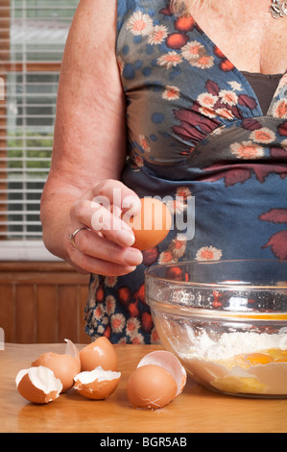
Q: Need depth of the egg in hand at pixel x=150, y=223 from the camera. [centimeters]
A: 77.9 centimeters
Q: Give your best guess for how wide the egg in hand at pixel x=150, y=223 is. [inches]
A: 1.8 inches
